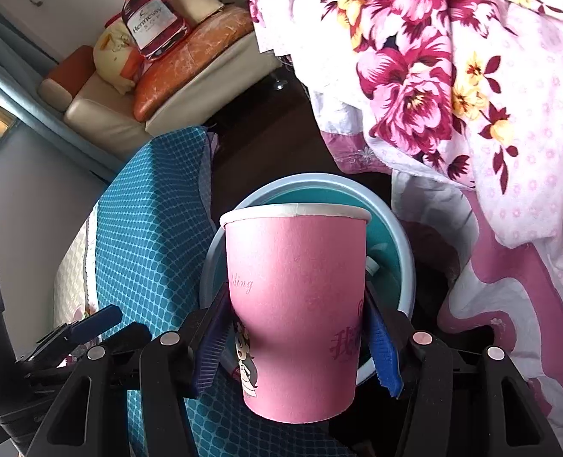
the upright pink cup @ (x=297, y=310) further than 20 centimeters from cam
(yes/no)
No.

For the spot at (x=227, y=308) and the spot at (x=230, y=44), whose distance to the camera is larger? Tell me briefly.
The spot at (x=230, y=44), I'd say.

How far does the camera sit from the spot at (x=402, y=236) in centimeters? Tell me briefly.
About 21.2 centimeters from the camera.

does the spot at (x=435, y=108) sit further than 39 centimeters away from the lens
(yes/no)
No.

